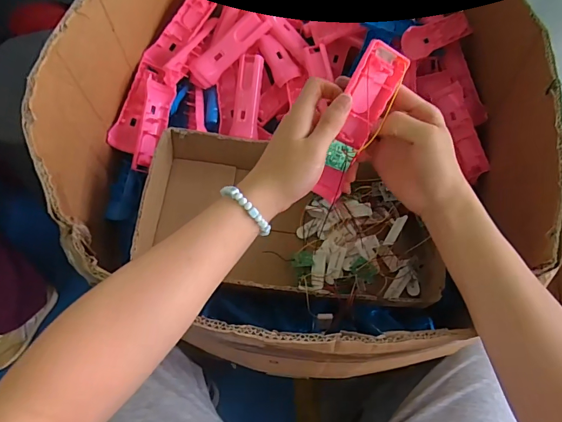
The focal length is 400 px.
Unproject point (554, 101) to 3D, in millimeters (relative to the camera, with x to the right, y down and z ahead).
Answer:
(334, -133, 460)

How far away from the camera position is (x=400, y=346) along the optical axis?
0.334 meters

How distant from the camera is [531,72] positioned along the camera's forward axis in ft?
1.785

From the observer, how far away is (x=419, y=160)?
347 mm

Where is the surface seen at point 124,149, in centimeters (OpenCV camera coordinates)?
(-25.8, -10.2, 68.4)

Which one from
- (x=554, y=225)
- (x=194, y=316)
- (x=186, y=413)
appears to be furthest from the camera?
(x=186, y=413)

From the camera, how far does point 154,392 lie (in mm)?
518

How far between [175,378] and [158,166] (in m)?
0.291

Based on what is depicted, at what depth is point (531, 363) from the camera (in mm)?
295

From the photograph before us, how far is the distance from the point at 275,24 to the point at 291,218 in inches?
13.72

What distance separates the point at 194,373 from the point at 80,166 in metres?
0.350

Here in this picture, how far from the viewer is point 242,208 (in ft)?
1.156

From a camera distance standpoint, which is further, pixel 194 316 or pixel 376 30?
pixel 376 30

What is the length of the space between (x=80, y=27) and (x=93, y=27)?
0.032 m

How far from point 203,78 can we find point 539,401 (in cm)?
65.8

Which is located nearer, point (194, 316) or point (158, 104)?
point (194, 316)

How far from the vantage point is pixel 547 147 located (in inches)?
17.47

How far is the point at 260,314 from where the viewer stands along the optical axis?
57.2 cm

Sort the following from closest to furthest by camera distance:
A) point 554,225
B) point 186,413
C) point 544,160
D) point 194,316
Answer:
point 194,316, point 554,225, point 544,160, point 186,413

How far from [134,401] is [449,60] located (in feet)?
2.400

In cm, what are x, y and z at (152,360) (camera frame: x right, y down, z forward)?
(-9.7, 11.3, 31.2)

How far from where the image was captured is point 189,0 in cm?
70.7

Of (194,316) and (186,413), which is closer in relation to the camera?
(194,316)
